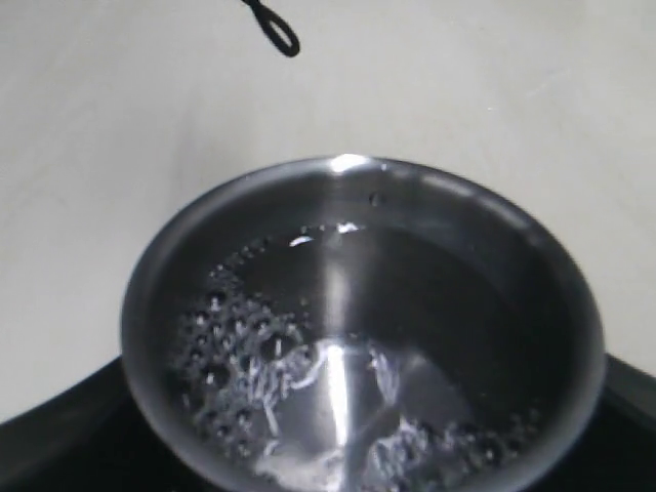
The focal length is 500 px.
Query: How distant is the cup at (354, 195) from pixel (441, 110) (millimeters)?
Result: 231
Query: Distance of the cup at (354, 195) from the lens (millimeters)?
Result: 118
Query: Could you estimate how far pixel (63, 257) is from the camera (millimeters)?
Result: 218
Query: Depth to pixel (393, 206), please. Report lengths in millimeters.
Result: 118
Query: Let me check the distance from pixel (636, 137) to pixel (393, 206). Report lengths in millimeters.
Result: 259
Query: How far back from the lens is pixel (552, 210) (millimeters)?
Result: 253
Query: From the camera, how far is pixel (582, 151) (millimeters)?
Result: 295
